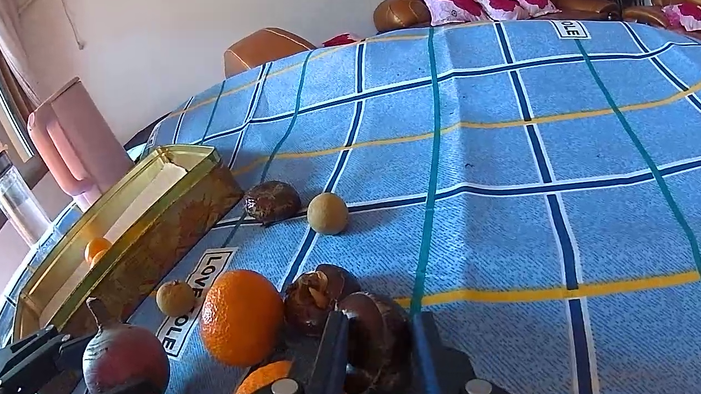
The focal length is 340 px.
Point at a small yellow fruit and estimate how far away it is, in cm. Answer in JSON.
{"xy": [328, 211], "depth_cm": 20.5}
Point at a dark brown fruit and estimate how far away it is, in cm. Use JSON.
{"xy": [272, 201], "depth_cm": 23.0}
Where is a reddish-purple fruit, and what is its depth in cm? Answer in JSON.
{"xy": [124, 352], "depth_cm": 12.0}
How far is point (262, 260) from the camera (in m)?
0.217
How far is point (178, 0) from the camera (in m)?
1.654
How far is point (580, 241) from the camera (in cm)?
15.4
